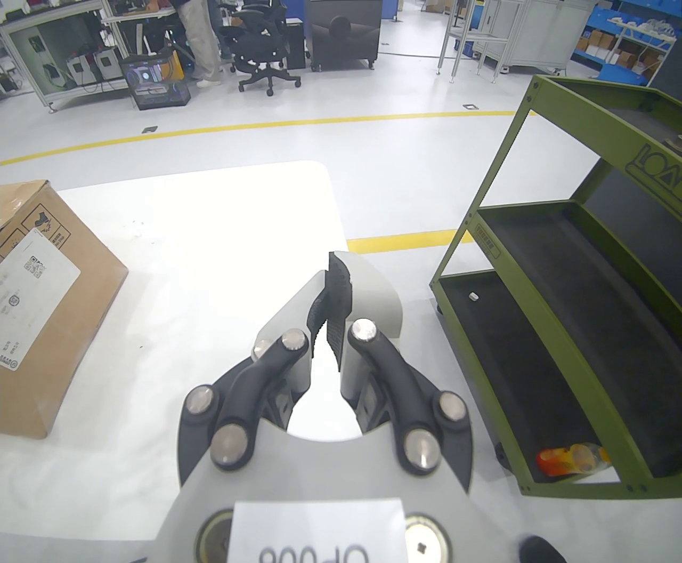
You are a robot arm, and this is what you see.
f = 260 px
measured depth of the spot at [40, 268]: 0.27 m
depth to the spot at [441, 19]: 4.65 m
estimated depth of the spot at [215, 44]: 2.45 m
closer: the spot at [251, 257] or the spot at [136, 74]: The spot at [251, 257]
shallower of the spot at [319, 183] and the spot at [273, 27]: The spot at [319, 183]
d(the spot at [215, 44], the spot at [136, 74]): 0.86 m
